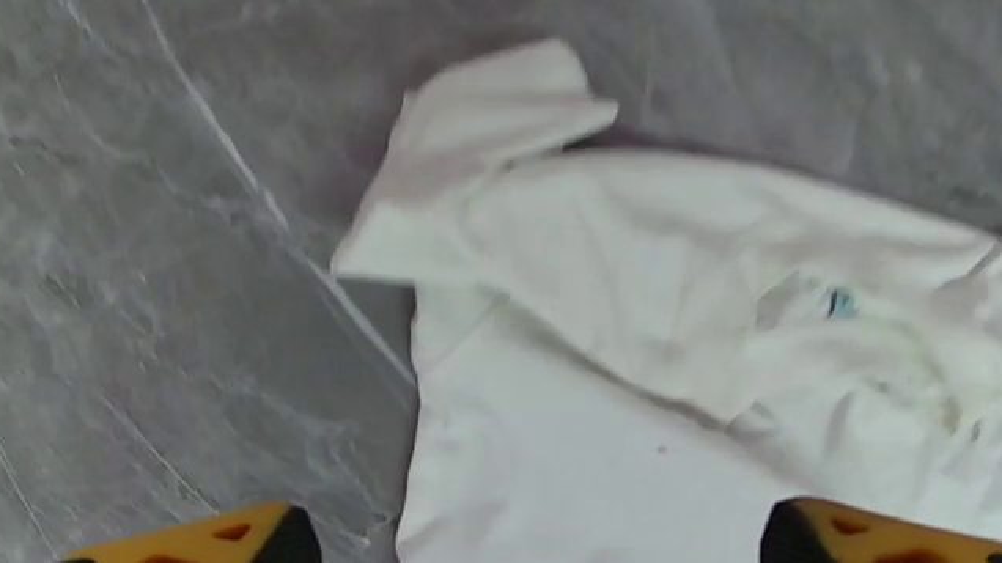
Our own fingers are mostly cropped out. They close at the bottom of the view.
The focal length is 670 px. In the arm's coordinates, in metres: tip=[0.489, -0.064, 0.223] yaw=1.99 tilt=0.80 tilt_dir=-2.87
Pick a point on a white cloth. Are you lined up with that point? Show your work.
White cloth: at (663, 345)
Going straight down, the gripper lands at: (477, 461)
Offset right in the image ≈ 0.085 m
Offset up in the image ≈ 0.053 m
Image right, in the arm's axes = (cos(yaw), sin(yaw)) = (cos(1.99), sin(1.99)) = (-0.407, 0.913)
Image up, in the arm's axes = (-sin(yaw), cos(yaw)) = (-0.913, -0.407)
Move = offset right × image right + offset up × image up = 0.085 × (-0.407, 0.913) + 0.053 × (-0.913, -0.407) = (-0.083, 0.056) m
Target = tip + move = (0.489, -0.064) + (-0.083, 0.056) = (0.406, -0.008) m
Distance to move = √((-0.083)² + 0.056²) = 0.100 m
Lined up (within 0.02 m)? 0.100 ≥ 0.02, so no
